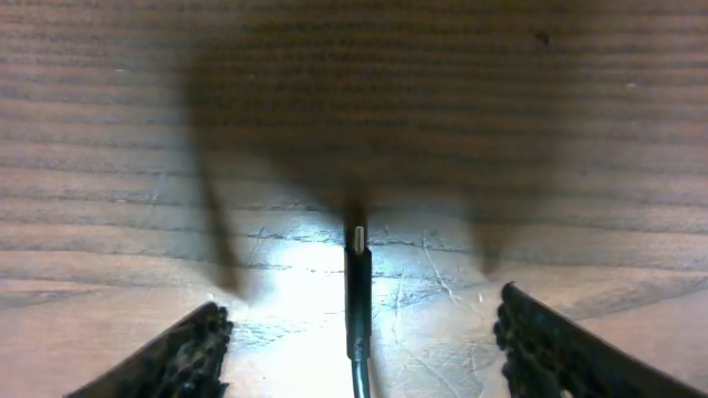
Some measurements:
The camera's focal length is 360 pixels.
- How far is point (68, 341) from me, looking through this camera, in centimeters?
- 11.5cm.
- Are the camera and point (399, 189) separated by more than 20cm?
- No.
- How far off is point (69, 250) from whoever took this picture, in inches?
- 4.1in.
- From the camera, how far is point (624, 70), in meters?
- 0.086m.
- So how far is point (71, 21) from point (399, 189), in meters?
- 0.088m.
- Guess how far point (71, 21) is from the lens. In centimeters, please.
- 8.2cm.
